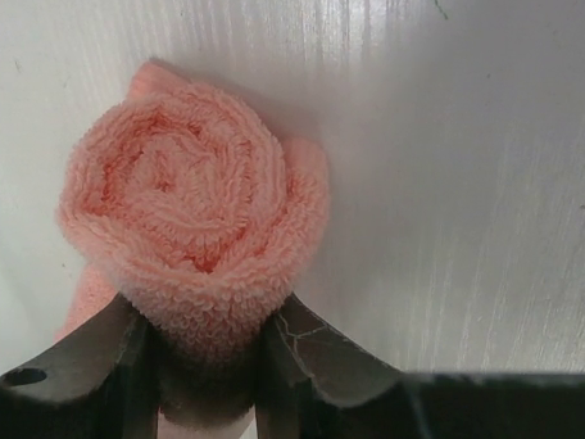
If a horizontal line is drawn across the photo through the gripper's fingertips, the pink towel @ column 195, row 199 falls above it.
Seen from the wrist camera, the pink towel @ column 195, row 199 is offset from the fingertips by 0.3cm to the left.
